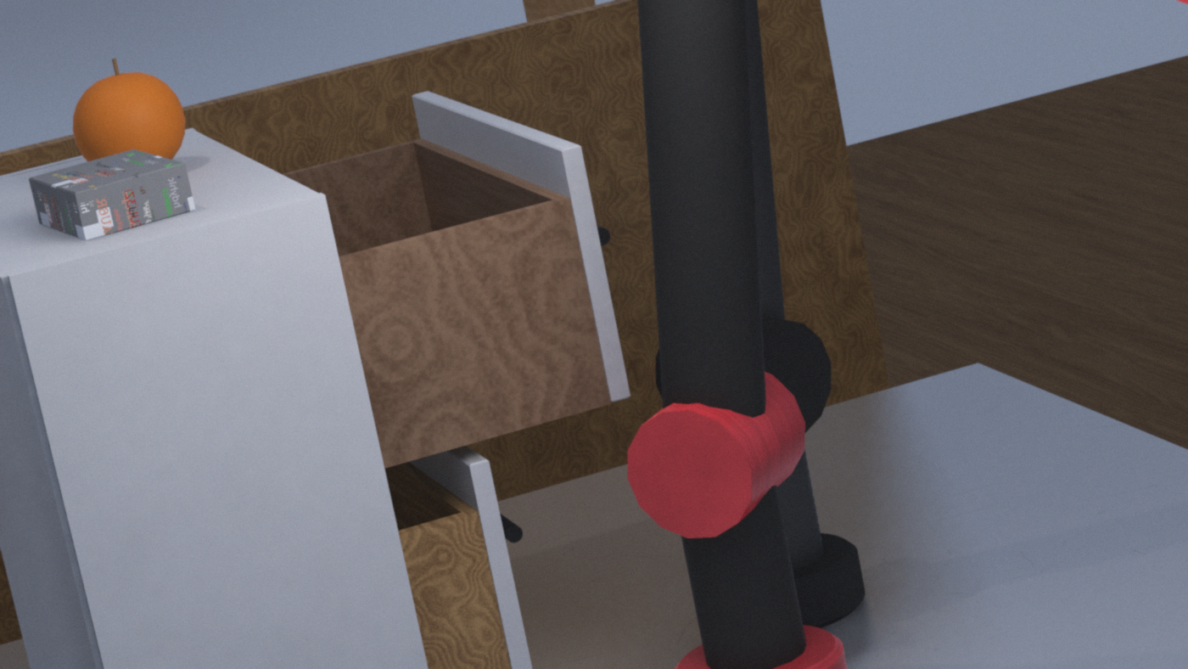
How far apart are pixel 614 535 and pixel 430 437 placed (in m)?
0.398

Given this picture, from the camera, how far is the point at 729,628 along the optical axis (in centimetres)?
192.2

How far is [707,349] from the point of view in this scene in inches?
73.80

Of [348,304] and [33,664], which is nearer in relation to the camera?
[348,304]

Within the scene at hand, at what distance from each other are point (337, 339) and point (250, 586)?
14.8cm

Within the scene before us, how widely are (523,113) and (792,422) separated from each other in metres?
0.781

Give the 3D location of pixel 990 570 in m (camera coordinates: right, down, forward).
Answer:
(0.247, 0.147, 2.120)

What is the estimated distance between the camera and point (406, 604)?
1.961m

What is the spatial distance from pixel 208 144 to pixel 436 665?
378 millimetres

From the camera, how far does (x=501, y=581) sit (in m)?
1.993

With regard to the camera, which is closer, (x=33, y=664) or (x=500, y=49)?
(x=33, y=664)

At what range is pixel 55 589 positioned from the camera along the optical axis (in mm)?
1992

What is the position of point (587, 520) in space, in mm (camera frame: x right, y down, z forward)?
(-4, 130, 2384)

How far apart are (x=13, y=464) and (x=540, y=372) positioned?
32.3 cm

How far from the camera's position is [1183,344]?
5.208 m

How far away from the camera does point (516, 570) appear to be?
2305mm

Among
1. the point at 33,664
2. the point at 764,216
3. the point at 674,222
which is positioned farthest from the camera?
the point at 33,664

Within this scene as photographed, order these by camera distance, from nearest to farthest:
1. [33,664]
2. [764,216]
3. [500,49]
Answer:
1. [764,216]
2. [33,664]
3. [500,49]

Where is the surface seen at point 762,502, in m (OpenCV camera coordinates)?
(0.094, 0.094, 1.908)

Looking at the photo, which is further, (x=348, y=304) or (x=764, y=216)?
(x=764, y=216)

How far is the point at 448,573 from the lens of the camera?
1.983 m

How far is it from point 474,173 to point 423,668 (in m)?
0.329

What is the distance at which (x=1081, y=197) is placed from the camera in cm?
626.4
